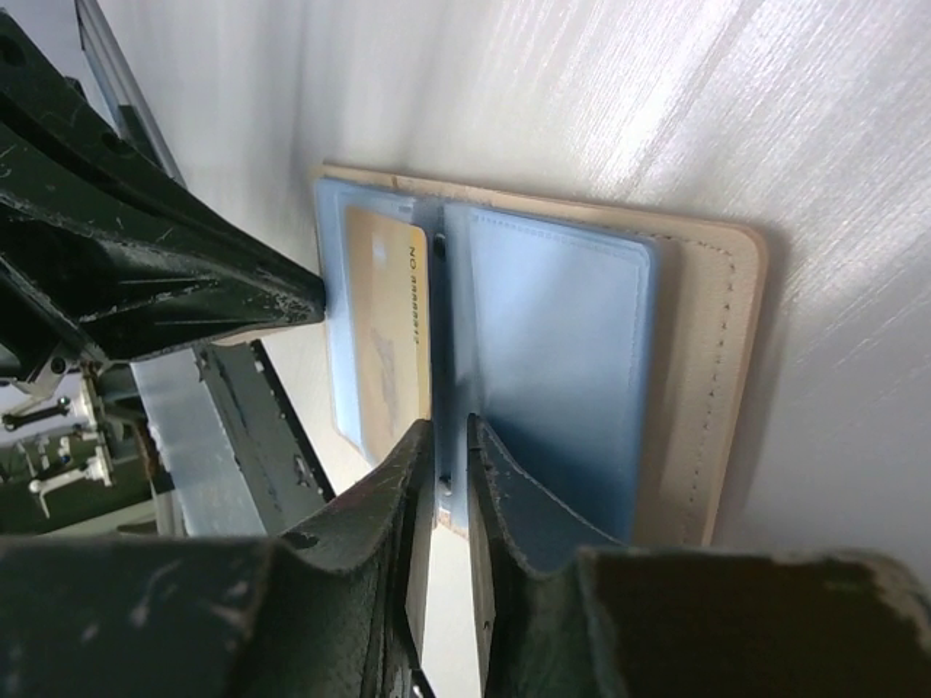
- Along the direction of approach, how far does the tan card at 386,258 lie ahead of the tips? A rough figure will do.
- approximately 44 mm
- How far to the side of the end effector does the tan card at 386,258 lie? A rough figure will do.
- left 18 mm
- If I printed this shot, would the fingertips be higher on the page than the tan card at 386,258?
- no
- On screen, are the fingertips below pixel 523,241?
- yes
